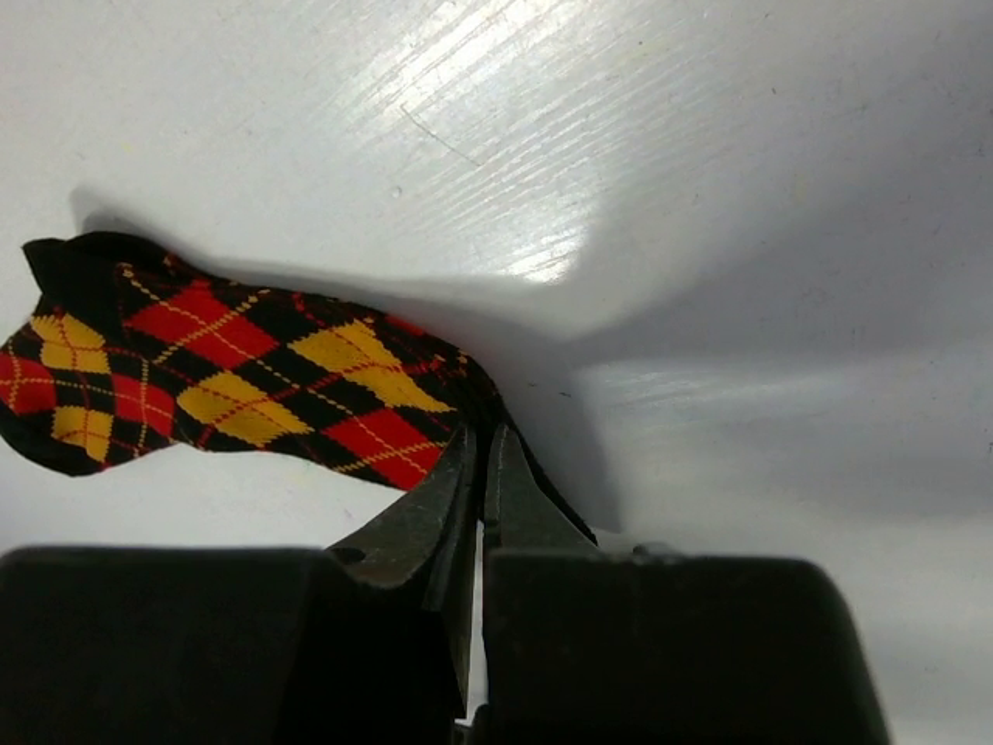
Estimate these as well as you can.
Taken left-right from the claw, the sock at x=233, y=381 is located four inches left.
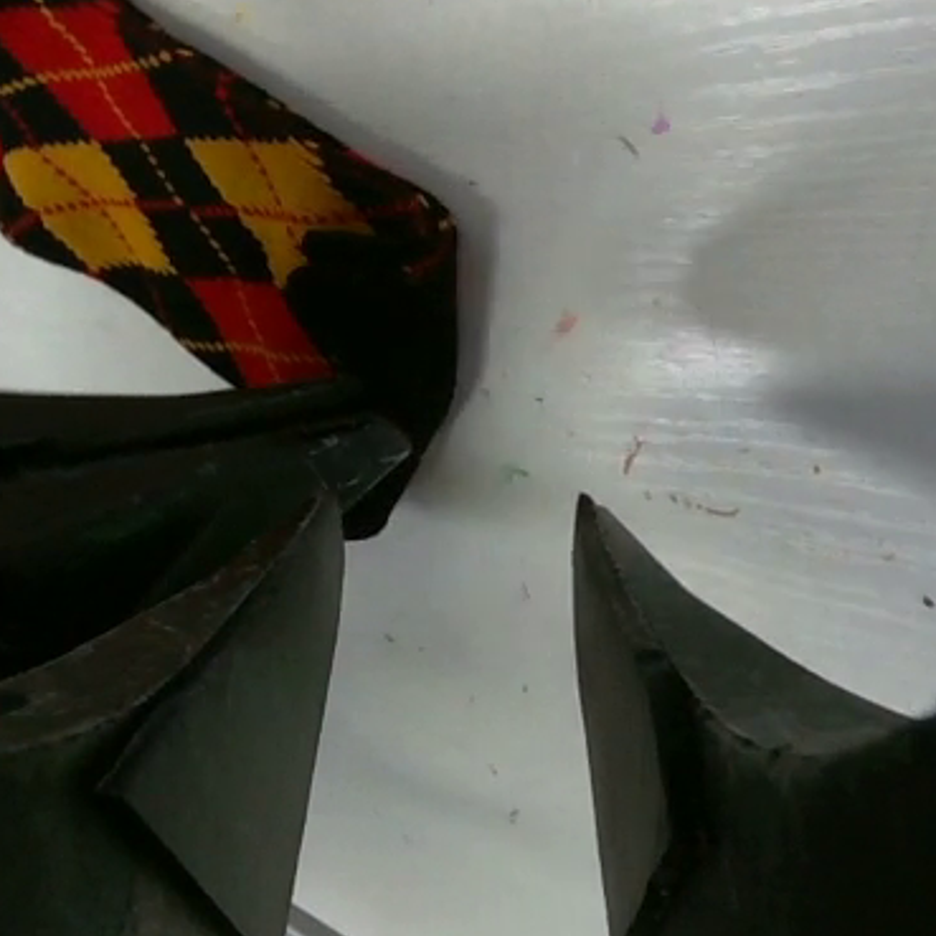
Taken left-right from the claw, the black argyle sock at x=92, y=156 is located three inches left.
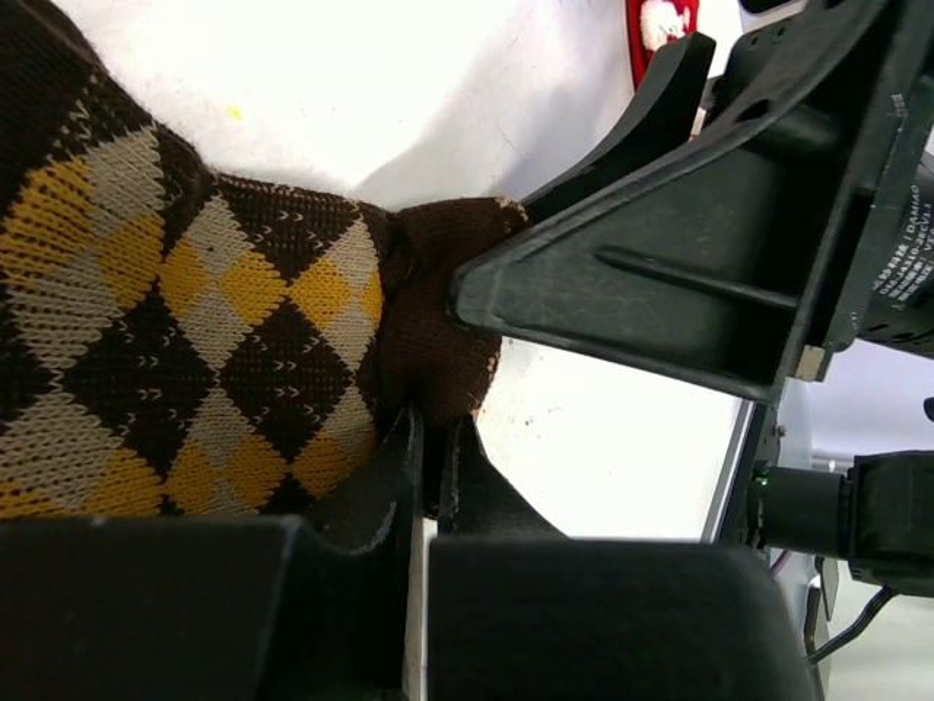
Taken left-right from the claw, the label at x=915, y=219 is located five inches right.
